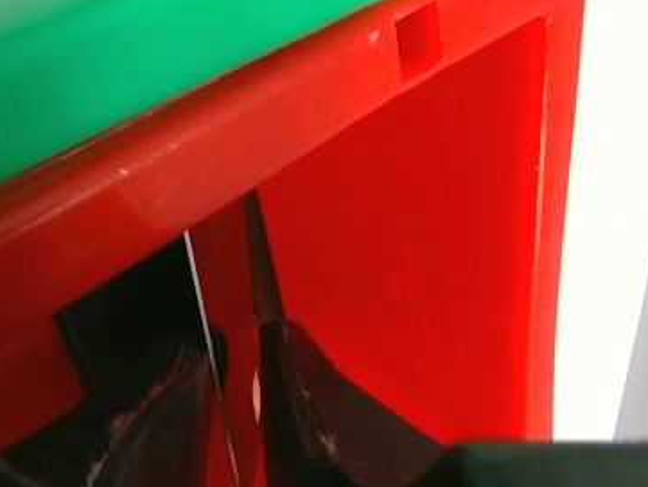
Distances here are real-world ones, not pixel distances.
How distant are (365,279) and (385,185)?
26mm

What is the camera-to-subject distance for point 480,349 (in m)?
0.14

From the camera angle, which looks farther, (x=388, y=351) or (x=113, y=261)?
(x=388, y=351)

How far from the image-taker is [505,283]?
0.12 m

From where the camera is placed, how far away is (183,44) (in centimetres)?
5.9

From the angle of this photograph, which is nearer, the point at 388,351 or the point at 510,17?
the point at 510,17

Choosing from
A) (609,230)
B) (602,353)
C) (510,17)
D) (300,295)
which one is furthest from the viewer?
(602,353)

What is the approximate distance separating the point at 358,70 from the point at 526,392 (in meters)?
0.08

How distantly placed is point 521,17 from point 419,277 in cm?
5.7

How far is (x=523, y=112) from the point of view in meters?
0.10

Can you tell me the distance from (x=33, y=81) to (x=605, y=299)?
365mm

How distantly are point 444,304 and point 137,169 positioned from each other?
0.09 meters

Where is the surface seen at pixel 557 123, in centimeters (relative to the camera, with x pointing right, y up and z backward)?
(3.4, 1.7, -10.6)

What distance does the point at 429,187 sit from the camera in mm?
121

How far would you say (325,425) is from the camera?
8.4 cm

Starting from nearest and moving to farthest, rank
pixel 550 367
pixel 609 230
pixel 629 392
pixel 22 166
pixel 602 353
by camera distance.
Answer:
pixel 22 166
pixel 550 367
pixel 609 230
pixel 602 353
pixel 629 392

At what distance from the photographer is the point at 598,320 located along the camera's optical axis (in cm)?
37.7

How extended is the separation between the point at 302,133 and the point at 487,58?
42 millimetres

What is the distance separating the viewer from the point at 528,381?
133 millimetres

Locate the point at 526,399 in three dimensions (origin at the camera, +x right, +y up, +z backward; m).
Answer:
(0.037, -0.029, -0.136)

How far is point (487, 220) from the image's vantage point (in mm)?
117

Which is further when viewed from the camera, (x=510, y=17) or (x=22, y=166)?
(x=510, y=17)

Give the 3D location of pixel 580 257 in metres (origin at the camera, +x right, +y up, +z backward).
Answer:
(0.116, -0.006, -0.333)
